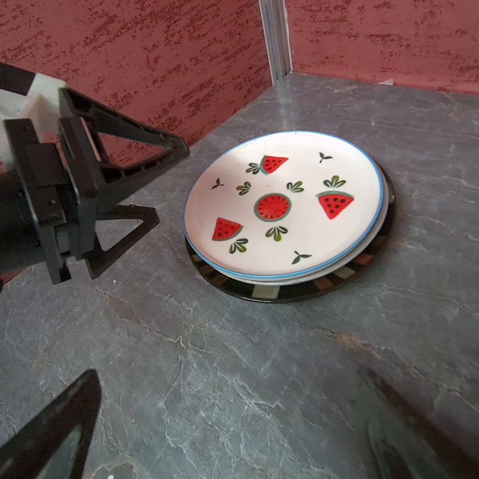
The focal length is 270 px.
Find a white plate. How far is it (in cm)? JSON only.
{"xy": [260, 195], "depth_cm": 31.0}
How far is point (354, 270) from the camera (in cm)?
22.5
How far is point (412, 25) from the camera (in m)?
0.378
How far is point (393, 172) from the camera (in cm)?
31.1
